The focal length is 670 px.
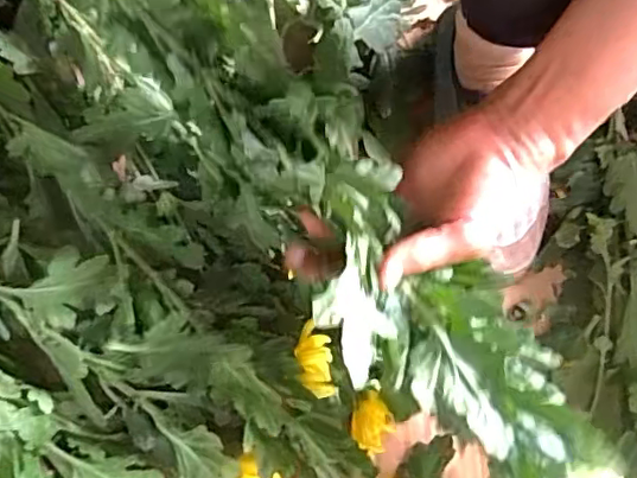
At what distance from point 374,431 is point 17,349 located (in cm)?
25.4

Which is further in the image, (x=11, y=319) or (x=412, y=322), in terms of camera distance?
(x=11, y=319)

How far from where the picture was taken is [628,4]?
0.328m

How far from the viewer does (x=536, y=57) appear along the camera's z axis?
0.366 m

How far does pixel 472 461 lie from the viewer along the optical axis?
0.477 metres

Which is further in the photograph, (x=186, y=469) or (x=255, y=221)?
(x=255, y=221)

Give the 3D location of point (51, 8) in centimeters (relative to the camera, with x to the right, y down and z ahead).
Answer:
(-19.1, -16.6, 51.2)

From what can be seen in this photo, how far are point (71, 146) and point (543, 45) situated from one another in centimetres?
33.0

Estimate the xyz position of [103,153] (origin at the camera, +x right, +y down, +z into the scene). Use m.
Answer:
(-0.159, -0.063, 0.522)

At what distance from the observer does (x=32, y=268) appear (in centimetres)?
47.7

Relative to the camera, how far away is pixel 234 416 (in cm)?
42.8

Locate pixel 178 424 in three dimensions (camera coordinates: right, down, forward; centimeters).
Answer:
(-8.8, 11.8, 43.4)

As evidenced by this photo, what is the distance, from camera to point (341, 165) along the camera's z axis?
1.280ft

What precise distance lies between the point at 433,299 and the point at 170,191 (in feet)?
0.724

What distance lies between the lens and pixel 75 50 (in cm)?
52.2

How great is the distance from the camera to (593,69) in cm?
34.4

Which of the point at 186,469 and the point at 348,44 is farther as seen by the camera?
the point at 348,44

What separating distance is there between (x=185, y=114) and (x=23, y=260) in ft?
0.516

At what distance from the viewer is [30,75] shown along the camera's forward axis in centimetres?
52.1

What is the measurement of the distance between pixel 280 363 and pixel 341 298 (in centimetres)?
10.4

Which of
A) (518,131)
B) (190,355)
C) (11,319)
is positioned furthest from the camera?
(11,319)

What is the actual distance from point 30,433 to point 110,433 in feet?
0.157

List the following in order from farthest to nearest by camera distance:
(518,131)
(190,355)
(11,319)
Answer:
(11,319) → (190,355) → (518,131)
